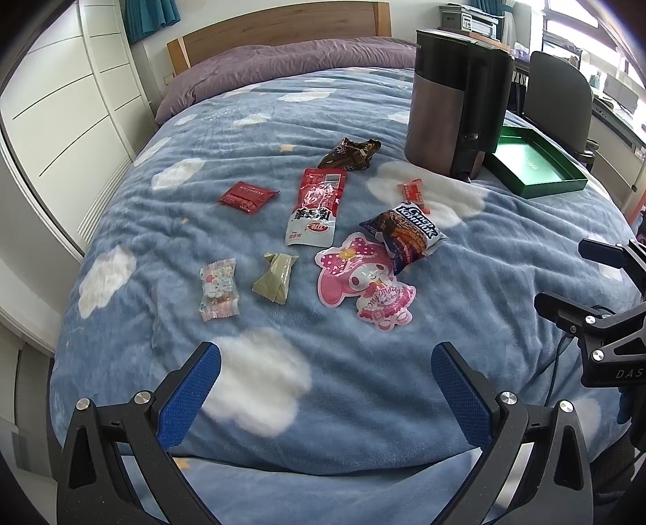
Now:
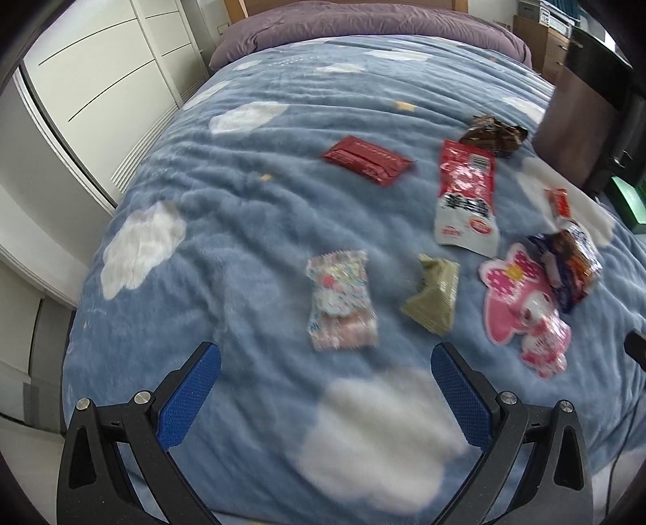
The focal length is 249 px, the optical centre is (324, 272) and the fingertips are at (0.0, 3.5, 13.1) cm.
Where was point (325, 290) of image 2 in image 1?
[207, 284]
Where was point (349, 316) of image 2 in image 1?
[222, 297]
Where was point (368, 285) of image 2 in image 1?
[234, 278]
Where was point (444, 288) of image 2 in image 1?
[274, 271]
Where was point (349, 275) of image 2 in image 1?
[222, 273]
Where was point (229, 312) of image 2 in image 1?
[159, 308]
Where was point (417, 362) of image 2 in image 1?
[267, 323]
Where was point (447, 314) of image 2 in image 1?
[281, 289]
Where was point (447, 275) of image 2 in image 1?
[278, 263]
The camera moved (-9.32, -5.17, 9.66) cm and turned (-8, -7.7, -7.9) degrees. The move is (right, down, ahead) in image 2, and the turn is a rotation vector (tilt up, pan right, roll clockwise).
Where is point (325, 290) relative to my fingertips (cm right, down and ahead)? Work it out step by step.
Same point in image 1: (207, 284)
Lens distortion: too large to triangulate
Estimated depth ≈ 17.2 cm
Right of the camera = (x - centre x) × depth / focal length = (325 - 324) × 17.2 / 249 = 0.1 cm
Down from the camera = (y - centre y) × depth / focal length = (290 - 272) × 17.2 / 249 = 1.2 cm
Offset = (right, down, depth) - fingertips = (0.1, 1.2, 17.2) - (0.0, 3.5, 13.1) = (0.1, -2.3, 4.1) cm
If I closed now, would that point be between the fingertips? no
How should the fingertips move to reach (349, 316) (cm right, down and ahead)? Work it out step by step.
Same point in image 1: (222, 297)
Lens distortion: too large to triangulate
Estimated depth ≈ 16.8 cm
Right of the camera = (x - centre x) × depth / focal length = (349 - 324) × 16.8 / 249 = 1.7 cm
Down from the camera = (y - centre y) × depth / focal length = (316 - 272) × 16.8 / 249 = 3.0 cm
Offset = (right, down, depth) - fingertips = (1.7, 3.0, 16.8) - (0.0, 3.5, 13.1) = (1.7, -0.5, 3.7) cm
If I closed now, would that point be between the fingertips? no
